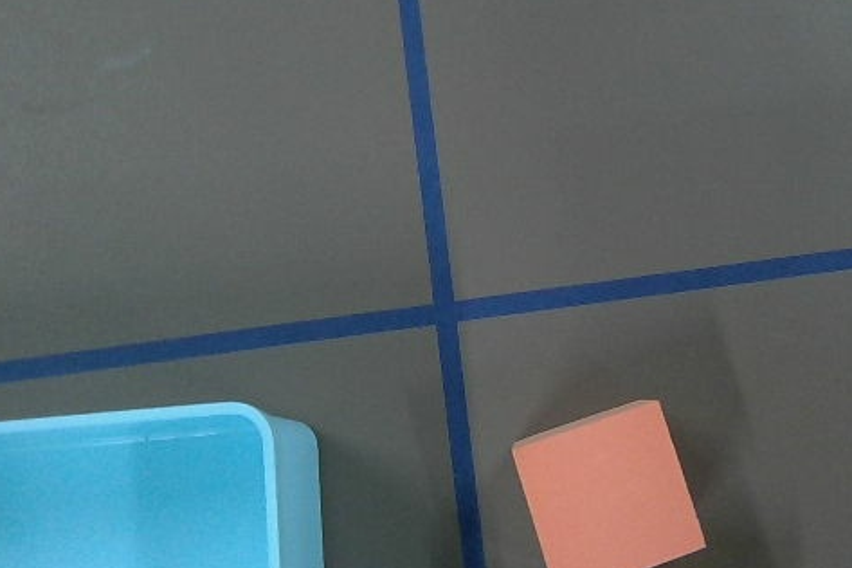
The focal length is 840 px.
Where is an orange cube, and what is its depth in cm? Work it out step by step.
Pixel: (611, 507)
Edge pixels: (533, 521), (682, 471)
Apparent size = √((682 - 533)² + (521 - 471)²) = 157 px
Actual size ≈ 6.3 cm
Distance from the camera = focal length × actual size / apparent size = 840 × 6.3 / 157 = 33.7 cm
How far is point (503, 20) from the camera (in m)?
0.417
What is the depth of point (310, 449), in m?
0.375
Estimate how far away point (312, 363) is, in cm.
40.0
